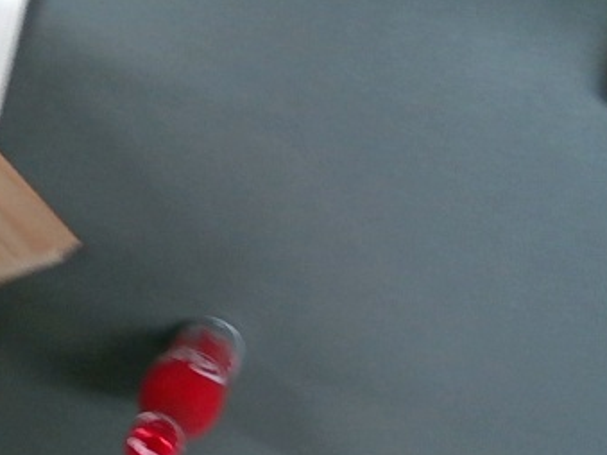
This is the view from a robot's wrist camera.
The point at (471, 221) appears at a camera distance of 53cm.
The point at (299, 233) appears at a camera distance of 53cm.
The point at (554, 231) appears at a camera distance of 53cm.
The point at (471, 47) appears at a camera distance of 51cm.
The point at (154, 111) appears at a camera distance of 52cm.
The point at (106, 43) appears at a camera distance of 51cm.
